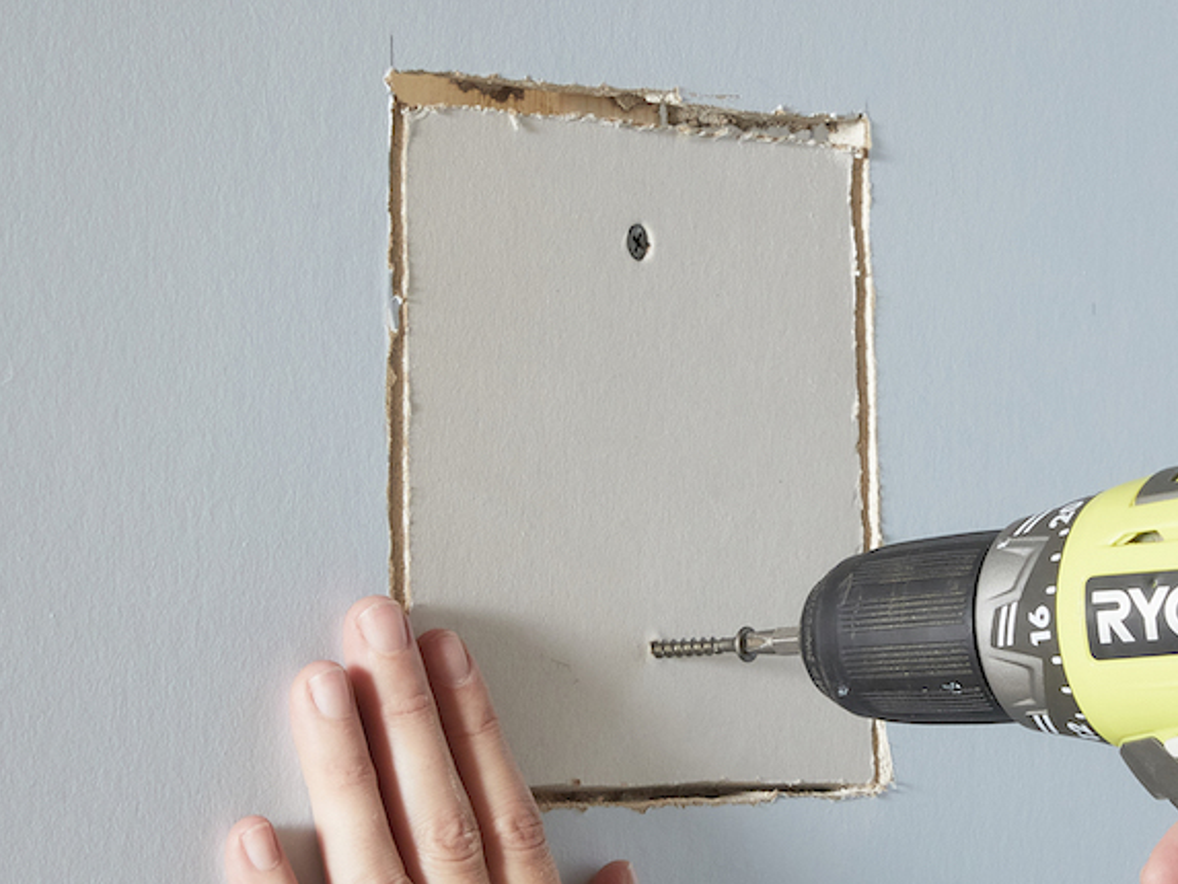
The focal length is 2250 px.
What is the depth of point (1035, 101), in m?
0.64
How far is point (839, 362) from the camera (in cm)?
61.9
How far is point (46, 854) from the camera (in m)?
0.53
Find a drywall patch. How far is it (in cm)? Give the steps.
Position in the image: (632, 420)
Edge pixels: (582, 89), (685, 798)
Span in the image = √((685 − 582)² + (798 − 89)²) = 716 px
Actual span ≈ 18.9 cm
Depth = focal length × actual span / span in the image = 2250 × 18.9 / 716 = 59.4 cm
